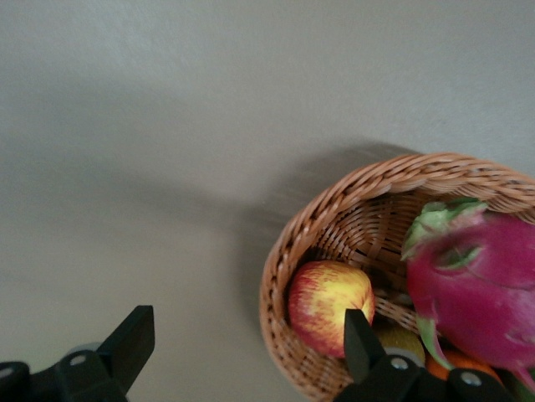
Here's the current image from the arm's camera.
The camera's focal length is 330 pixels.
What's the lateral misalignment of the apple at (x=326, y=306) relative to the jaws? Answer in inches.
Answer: right 2.0 inches
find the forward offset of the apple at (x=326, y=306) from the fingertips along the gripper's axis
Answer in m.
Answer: 0.067 meters
